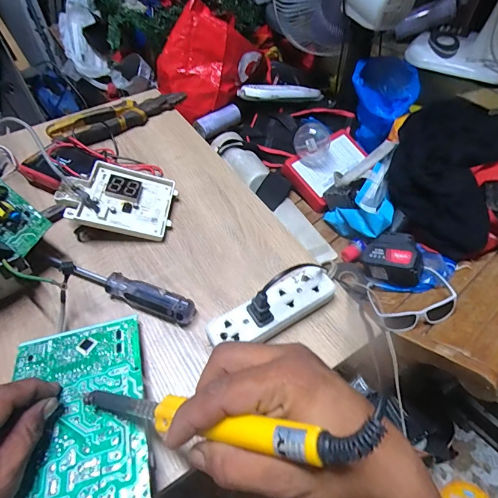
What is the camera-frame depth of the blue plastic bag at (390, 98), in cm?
98.5
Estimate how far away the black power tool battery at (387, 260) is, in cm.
75.7
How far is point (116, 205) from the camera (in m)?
0.439
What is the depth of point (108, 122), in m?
0.568
